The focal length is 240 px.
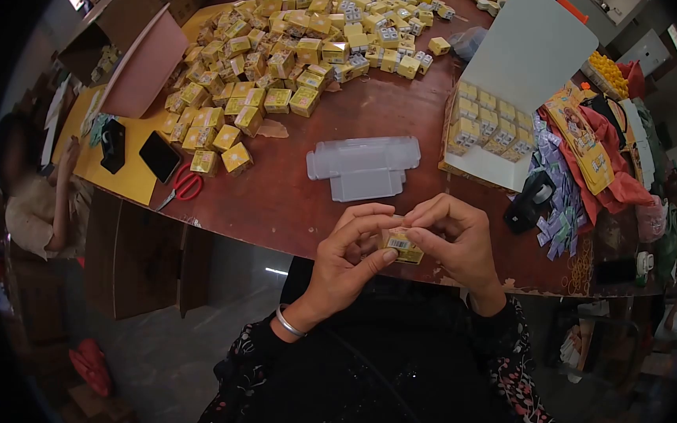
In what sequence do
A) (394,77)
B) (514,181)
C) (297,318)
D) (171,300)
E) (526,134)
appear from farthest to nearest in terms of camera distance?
(171,300) → (394,77) → (514,181) → (526,134) → (297,318)

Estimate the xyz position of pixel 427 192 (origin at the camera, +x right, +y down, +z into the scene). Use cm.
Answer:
(17.3, -3.8, 44.8)

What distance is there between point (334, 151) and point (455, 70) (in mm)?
430

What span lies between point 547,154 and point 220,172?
77.0cm

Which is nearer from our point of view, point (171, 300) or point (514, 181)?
point (514, 181)

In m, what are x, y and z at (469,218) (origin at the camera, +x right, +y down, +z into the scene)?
(0.140, 0.007, 0.230)

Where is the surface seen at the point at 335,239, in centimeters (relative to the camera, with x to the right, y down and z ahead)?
(-0.3, 3.0, 25.5)

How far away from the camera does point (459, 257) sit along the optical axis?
9.06 inches

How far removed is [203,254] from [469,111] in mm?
1211

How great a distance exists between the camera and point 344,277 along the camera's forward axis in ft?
0.832

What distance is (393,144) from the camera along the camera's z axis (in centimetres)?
42.9

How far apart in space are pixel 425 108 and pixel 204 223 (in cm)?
54.2

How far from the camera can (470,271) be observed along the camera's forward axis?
0.231 metres

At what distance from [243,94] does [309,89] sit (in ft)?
0.483

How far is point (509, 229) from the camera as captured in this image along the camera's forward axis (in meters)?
0.429

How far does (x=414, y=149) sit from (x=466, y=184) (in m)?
0.143

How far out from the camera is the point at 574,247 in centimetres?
40.9

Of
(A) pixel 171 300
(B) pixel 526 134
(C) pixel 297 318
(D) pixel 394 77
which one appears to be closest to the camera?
(C) pixel 297 318

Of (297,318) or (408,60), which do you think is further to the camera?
(408,60)

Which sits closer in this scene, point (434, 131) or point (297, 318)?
point (297, 318)

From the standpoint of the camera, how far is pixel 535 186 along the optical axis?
396 millimetres

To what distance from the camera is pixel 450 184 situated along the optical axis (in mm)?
457

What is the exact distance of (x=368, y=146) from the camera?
43.0cm
